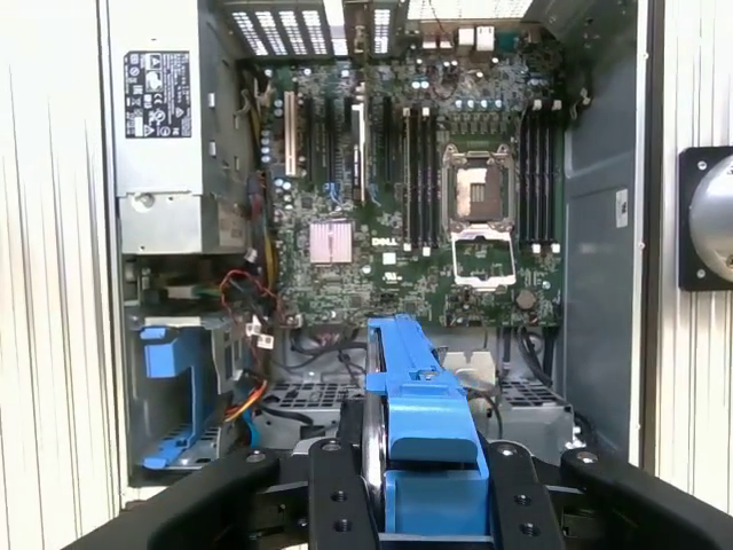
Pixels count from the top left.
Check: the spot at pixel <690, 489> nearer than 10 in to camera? No
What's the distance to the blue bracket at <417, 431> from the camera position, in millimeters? 94 mm
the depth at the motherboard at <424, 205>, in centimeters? 47.9 cm
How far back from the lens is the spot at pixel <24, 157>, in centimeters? 50.2 cm
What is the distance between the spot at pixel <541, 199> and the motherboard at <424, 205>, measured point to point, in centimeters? 12.5 cm
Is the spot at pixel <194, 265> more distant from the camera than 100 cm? No
